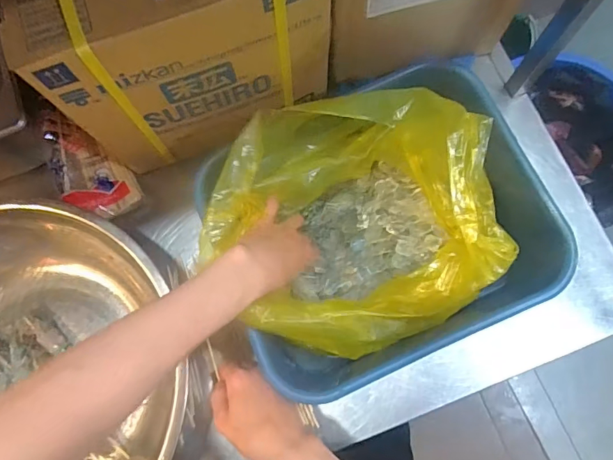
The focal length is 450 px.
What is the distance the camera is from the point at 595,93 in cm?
110.9

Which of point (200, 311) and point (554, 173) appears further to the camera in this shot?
point (554, 173)

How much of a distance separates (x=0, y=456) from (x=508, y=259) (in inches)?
16.28

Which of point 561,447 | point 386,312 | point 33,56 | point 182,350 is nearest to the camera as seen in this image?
point 182,350

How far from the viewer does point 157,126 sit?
560 mm

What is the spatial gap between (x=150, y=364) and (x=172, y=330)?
0.107 feet

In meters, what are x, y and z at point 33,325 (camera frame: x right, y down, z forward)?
(-0.367, 0.127, 0.608)

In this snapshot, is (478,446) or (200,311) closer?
(200,311)

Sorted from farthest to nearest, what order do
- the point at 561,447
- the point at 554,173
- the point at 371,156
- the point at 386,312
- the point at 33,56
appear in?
the point at 561,447
the point at 554,173
the point at 371,156
the point at 386,312
the point at 33,56

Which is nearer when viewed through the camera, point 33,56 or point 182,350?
point 182,350

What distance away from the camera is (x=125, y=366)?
326 millimetres

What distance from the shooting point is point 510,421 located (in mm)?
1301

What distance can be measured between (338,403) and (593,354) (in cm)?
115.7

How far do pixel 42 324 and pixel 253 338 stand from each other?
0.326 metres

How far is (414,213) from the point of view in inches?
23.04

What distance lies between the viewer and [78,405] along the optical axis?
0.290m

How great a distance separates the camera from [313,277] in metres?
0.580

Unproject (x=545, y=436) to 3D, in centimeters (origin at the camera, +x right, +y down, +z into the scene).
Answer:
(67.6, 58.6, 128.6)

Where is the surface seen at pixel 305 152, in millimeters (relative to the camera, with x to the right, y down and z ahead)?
(-1, -99, 579)

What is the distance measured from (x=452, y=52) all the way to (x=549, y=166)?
0.729 ft

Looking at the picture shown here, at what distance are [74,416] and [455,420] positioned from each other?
123.3 centimetres

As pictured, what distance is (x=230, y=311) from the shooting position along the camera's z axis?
1.317 ft

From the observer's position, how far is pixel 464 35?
0.660 metres
